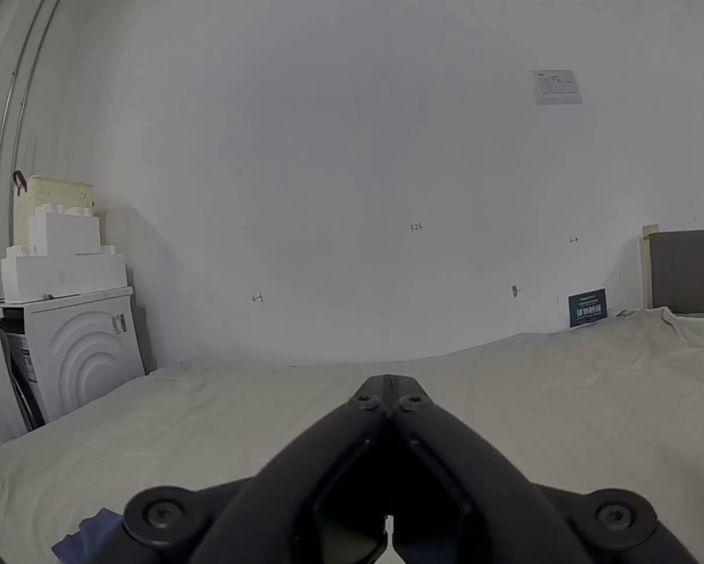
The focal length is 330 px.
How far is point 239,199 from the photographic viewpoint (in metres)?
1.263

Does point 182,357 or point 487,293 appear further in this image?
point 182,357

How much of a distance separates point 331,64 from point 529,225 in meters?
1.022

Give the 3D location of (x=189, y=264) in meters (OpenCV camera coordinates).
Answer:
(-0.709, -0.059, 1.334)

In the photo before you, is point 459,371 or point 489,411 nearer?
point 489,411

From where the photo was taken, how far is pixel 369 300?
3.985 ft

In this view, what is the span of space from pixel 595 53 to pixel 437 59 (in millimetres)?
762

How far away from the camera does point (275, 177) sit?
1.227m

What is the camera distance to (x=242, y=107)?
48.09 inches

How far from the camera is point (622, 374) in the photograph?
0.606 metres

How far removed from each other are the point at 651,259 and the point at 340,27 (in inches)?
63.73

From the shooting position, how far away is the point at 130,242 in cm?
138.9

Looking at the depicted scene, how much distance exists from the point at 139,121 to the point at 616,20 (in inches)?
96.81

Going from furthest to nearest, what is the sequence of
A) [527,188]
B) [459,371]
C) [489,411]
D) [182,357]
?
[182,357]
[527,188]
[459,371]
[489,411]

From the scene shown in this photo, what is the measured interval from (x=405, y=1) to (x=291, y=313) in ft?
4.635

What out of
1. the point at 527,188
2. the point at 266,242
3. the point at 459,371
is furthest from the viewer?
the point at 266,242

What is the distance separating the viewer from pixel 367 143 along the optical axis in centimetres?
115.4

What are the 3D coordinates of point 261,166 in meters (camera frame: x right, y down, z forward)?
(-0.370, -0.449, 1.232)

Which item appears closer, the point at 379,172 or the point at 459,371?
the point at 459,371

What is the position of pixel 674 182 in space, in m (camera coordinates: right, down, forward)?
(1.428, -0.389, 0.930)

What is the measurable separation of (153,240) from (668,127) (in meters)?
2.468

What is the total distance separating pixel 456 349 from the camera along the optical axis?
1.181 metres

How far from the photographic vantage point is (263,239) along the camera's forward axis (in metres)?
1.262
